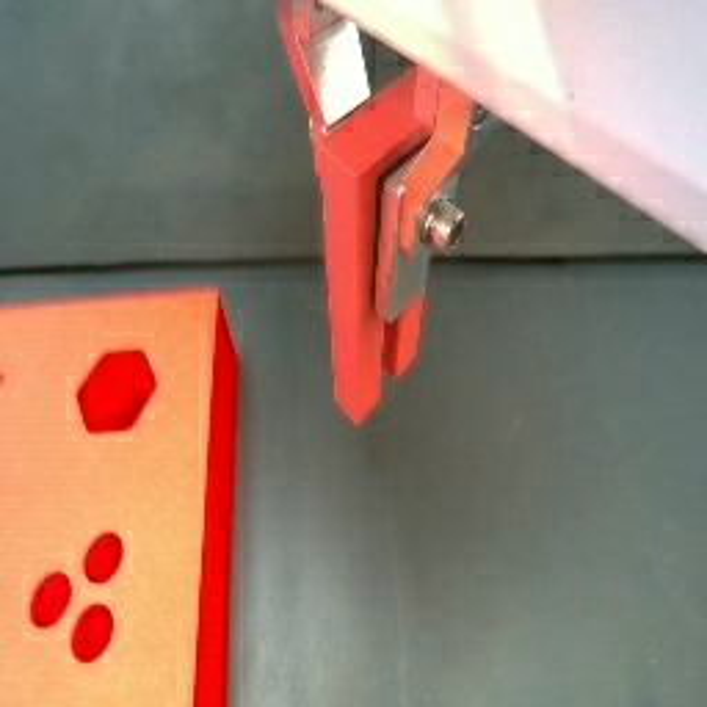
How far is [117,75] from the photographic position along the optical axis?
260 millimetres

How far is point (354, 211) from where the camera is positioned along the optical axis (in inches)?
4.78

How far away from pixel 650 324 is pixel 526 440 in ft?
0.365

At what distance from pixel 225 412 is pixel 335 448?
0.061 meters

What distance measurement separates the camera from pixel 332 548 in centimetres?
21.7

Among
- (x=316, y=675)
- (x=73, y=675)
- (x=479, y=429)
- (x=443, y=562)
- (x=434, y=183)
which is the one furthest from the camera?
(x=479, y=429)

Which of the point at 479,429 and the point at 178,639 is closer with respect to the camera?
the point at 178,639

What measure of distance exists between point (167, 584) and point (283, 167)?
19.2cm

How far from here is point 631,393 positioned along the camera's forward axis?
25.3 centimetres

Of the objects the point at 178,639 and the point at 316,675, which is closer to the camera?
the point at 178,639

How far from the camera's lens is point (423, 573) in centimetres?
21.3

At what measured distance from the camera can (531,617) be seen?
8.04 inches

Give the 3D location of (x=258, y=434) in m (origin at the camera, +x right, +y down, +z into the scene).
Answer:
(-0.049, 0.033, 0.242)

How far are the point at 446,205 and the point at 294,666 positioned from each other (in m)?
0.166

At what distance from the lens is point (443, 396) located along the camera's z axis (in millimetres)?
253

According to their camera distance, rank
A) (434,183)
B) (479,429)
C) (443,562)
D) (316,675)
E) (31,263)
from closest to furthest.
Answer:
(434,183)
(316,675)
(443,562)
(479,429)
(31,263)

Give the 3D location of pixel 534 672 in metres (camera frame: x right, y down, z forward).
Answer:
(0.086, 0.108, 0.195)

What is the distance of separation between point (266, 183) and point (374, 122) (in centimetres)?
16.7

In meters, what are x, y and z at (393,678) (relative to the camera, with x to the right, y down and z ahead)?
(0.022, 0.109, 0.194)

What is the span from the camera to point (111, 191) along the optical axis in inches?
10.83

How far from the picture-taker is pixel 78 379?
19.9 centimetres

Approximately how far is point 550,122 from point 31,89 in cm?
30.8

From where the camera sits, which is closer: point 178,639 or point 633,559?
point 178,639
